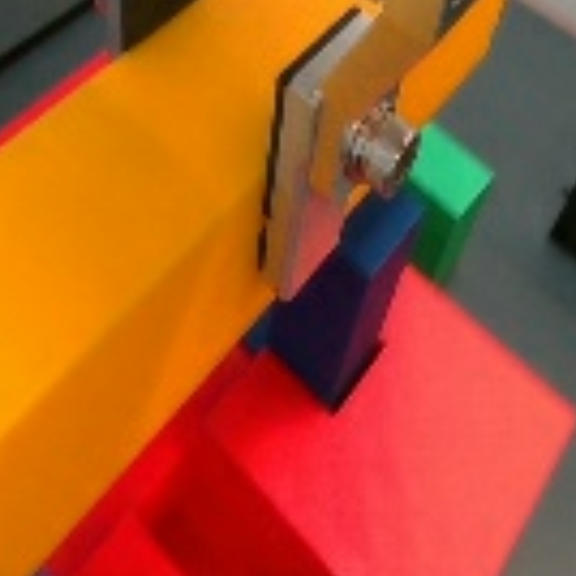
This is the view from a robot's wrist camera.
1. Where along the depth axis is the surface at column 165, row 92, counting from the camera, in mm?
I'd say 129 mm.
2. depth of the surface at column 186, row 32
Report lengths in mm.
It's 139 mm away.
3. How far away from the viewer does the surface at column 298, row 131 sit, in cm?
Roughly 11 cm from the viewpoint.
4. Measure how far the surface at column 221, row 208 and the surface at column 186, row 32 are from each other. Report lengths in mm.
~38 mm
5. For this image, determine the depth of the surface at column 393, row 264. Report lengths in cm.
Somewhere near 22 cm.
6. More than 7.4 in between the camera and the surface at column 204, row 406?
yes
